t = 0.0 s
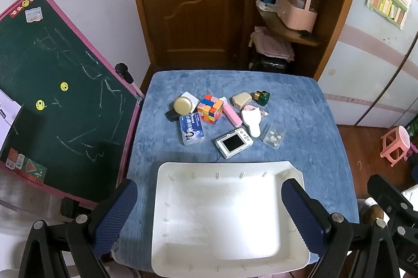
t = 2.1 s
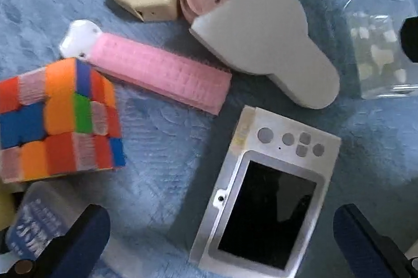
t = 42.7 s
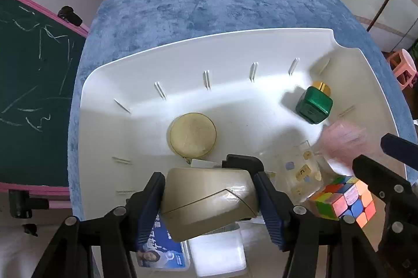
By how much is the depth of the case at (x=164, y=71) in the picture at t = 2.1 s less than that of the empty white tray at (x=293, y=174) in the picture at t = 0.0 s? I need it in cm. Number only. 22.9
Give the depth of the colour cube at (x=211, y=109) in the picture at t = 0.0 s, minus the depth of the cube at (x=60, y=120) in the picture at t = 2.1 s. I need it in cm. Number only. 36.4
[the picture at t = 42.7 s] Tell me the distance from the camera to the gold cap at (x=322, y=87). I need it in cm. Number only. 17.7
